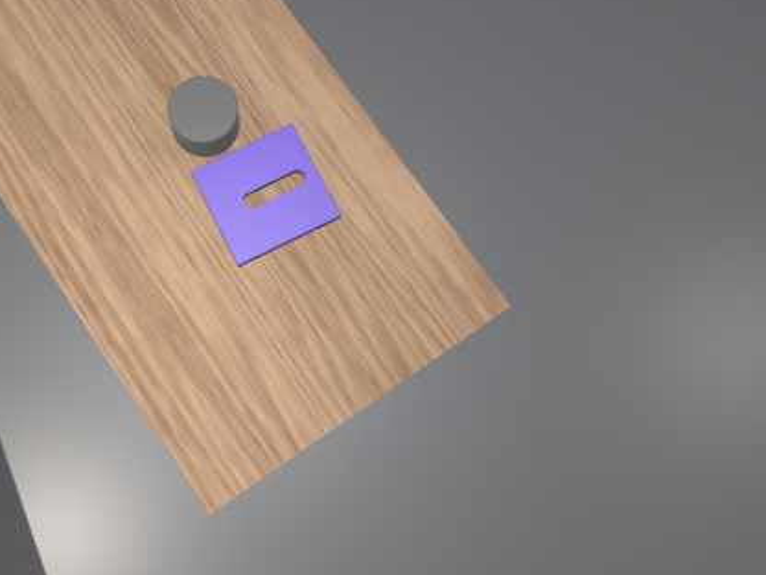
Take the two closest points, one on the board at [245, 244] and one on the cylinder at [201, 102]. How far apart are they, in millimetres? 5 mm
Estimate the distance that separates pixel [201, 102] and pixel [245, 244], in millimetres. 121 mm
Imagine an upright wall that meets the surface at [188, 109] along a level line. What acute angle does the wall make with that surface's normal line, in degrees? 0 deg
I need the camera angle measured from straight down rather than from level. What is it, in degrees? 13 deg
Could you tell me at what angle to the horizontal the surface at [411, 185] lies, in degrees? 1 deg
